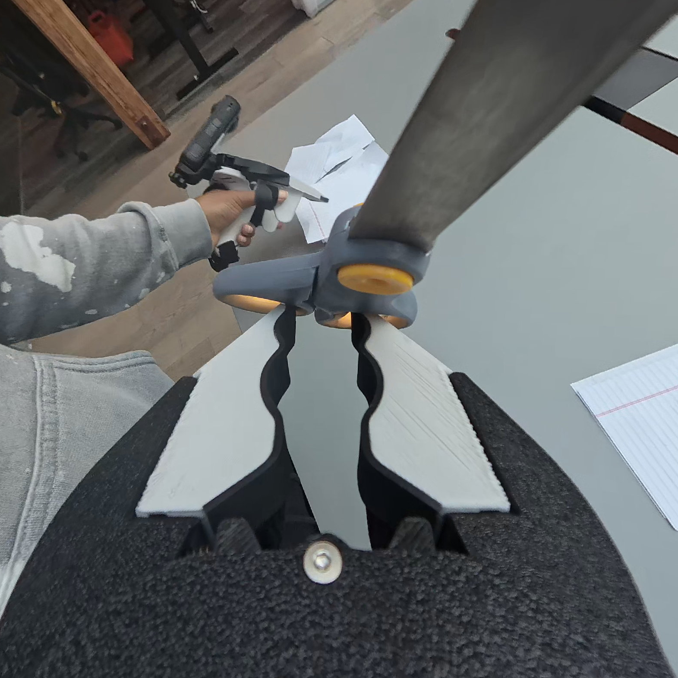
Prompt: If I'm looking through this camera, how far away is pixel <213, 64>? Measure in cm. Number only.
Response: 255.7

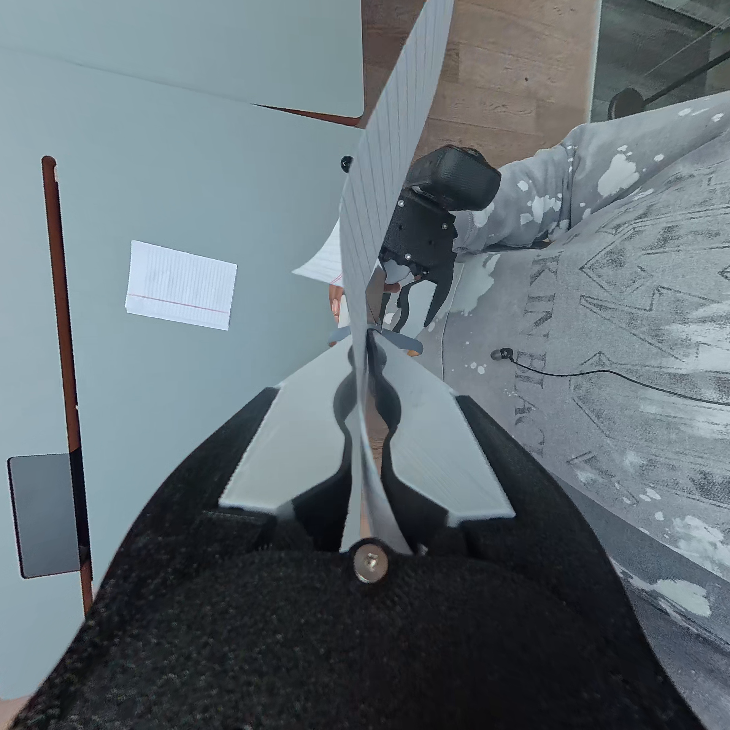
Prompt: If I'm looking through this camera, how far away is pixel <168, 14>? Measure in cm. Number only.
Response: 55.5

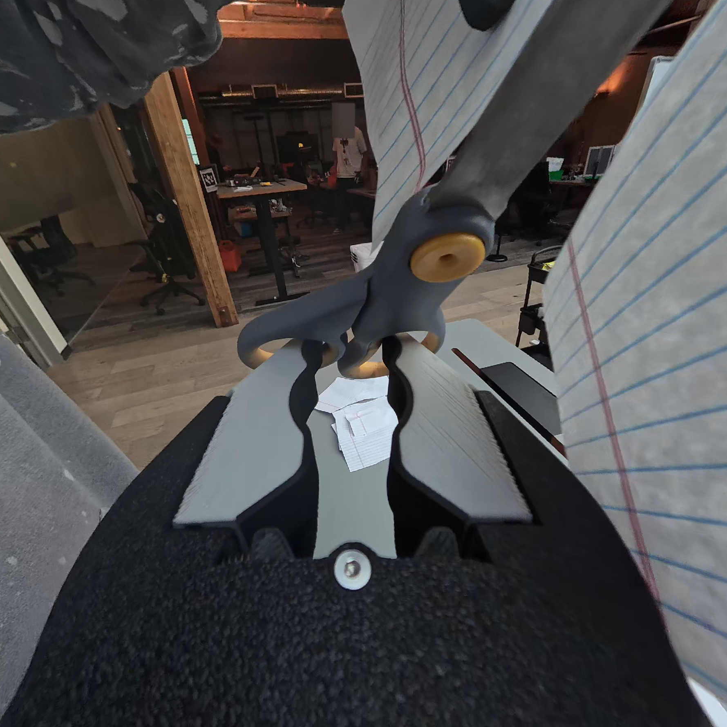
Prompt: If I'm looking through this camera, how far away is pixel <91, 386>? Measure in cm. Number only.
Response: 223.5

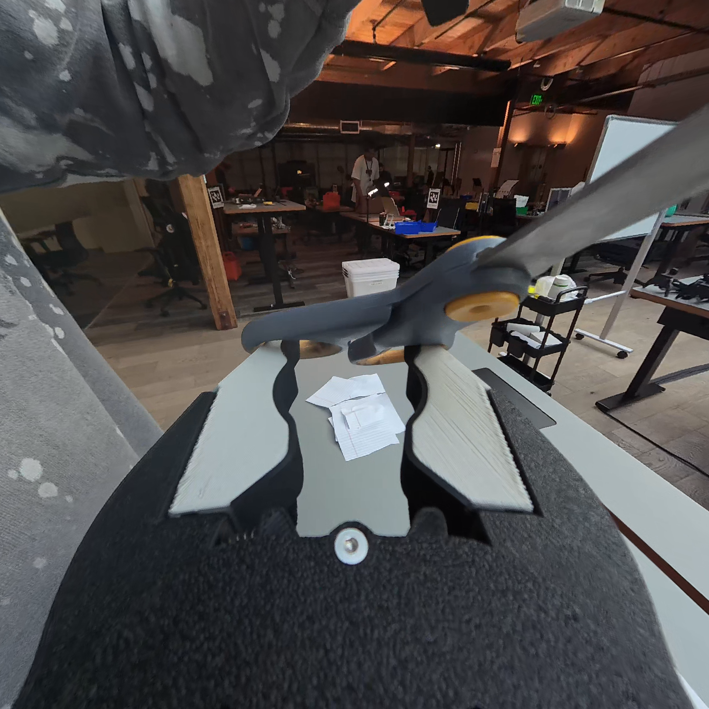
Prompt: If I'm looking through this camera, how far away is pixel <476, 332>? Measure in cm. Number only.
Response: 277.4

